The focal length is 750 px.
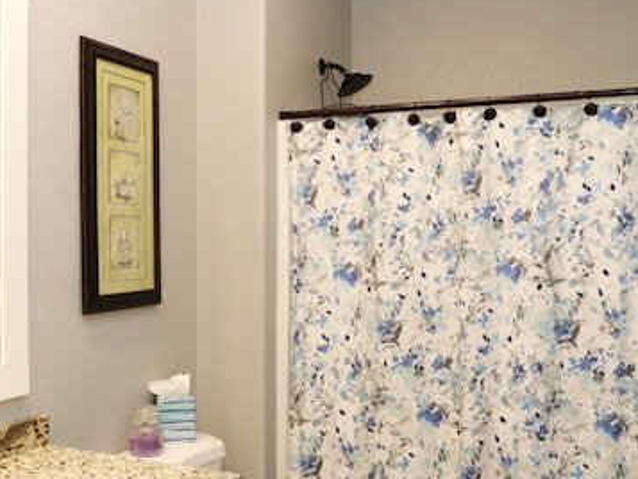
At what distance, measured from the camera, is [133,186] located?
212cm

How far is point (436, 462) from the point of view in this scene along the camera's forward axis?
236 cm

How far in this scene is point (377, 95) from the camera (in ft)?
10.8

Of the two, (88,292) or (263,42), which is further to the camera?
(263,42)

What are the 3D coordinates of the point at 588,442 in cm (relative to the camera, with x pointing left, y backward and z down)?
(-76, -223, 58)

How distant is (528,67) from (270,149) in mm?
1223

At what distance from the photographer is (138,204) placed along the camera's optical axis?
215cm

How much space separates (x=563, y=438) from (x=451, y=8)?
5.91 feet

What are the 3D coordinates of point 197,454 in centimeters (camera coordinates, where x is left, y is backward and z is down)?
(35, -214, 63)

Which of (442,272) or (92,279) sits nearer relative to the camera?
(92,279)

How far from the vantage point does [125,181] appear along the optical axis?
82.1 inches

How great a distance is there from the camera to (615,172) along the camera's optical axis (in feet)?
7.28

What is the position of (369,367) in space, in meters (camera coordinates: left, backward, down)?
(-0.16, -2.43, 0.41)

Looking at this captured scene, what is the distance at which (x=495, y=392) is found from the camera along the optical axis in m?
2.30

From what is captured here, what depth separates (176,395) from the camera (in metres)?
2.21

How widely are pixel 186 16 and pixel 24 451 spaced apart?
1459mm

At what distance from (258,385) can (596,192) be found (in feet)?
3.78

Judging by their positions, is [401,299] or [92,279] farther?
[401,299]

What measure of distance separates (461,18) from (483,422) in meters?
1.69

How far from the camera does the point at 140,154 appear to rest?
2.15m

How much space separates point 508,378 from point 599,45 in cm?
145
